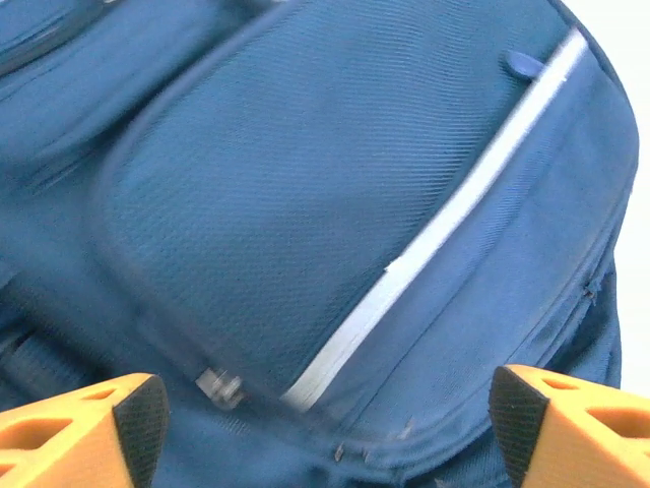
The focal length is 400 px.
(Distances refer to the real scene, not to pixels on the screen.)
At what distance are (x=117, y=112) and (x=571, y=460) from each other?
0.163m

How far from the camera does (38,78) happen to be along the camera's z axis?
0.447ft

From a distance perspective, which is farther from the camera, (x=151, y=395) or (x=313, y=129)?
(x=313, y=129)

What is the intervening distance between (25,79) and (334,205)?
0.377ft

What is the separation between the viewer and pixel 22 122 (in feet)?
0.432

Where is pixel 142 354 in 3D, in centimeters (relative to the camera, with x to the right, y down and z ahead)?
(-6.2, 3.8, 13.6)

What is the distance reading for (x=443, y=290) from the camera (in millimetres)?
164

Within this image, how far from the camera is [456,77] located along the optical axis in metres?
0.186

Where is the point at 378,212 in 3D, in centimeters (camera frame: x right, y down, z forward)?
(2.2, -1.2, 15.7)

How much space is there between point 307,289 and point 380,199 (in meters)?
0.046

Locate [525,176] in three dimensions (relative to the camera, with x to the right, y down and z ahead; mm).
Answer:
(98, -33, 190)

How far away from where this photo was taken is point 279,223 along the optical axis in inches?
5.62

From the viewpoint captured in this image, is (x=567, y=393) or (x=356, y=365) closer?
(x=567, y=393)

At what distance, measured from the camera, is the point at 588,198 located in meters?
0.206

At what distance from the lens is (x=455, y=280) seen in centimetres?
16.8

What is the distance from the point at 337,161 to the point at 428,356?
0.284 feet

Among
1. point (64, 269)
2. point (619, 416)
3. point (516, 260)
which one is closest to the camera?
point (619, 416)

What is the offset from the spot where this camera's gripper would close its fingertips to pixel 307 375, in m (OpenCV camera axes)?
(-0.007, 0.012, 0.047)

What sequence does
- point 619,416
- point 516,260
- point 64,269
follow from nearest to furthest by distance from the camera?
point 619,416
point 64,269
point 516,260

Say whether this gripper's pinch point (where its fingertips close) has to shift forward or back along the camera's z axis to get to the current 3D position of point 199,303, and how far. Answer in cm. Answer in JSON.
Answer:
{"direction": "forward", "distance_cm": 3.8}

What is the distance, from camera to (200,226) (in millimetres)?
134

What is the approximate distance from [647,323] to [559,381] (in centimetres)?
31.0

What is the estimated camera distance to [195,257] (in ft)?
0.432

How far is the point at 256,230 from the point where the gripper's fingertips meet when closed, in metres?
0.066

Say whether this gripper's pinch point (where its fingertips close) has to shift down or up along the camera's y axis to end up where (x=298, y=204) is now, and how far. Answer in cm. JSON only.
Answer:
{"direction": "up", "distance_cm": 4.9}

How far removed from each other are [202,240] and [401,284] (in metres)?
0.076

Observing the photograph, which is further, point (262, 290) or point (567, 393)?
point (262, 290)
